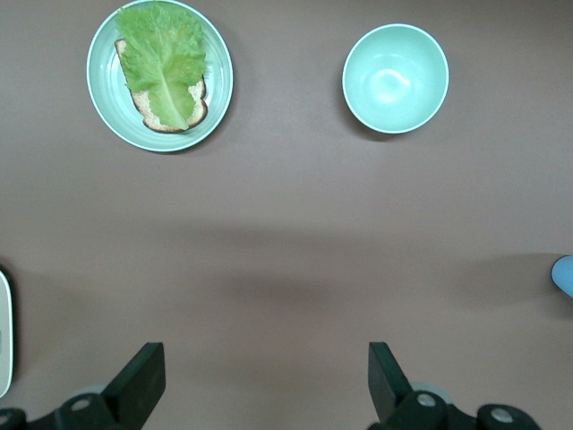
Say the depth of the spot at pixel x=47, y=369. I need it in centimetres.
56.3 cm
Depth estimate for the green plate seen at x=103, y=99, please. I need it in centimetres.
48.0 cm
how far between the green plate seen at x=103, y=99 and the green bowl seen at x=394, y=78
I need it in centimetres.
40.6 cm
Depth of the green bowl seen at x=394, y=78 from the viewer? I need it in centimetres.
47.9 cm
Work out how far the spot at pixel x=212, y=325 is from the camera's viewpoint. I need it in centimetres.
55.0 cm
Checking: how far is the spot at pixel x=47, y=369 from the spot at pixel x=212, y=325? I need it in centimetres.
28.6 cm
